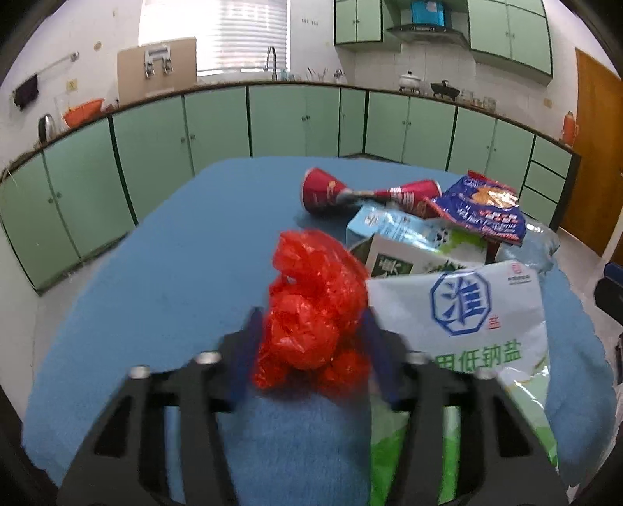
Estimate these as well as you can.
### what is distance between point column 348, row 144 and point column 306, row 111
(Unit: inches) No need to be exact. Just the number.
26

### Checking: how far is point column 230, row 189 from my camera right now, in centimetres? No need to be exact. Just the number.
34

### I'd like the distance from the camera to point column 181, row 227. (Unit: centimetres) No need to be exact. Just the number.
26

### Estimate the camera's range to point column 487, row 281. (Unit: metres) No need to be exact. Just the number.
0.11

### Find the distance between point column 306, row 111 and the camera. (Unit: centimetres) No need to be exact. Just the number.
161

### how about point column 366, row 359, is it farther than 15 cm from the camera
no

